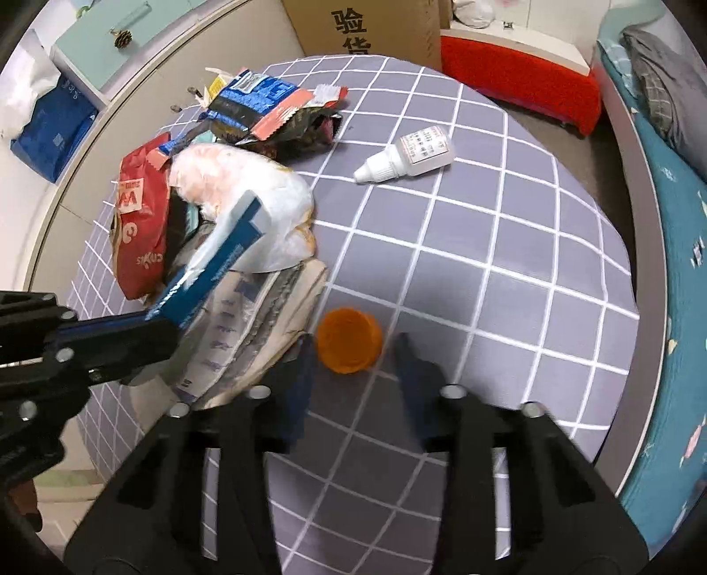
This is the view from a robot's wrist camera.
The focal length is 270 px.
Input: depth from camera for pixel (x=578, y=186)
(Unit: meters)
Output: 0.132
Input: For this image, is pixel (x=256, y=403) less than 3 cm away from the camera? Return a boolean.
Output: False
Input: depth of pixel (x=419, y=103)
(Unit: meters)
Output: 0.177
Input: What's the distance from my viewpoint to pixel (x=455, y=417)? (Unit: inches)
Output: 2.7
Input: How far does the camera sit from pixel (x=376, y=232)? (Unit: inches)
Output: 5.9
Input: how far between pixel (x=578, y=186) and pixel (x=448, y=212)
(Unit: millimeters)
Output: 104
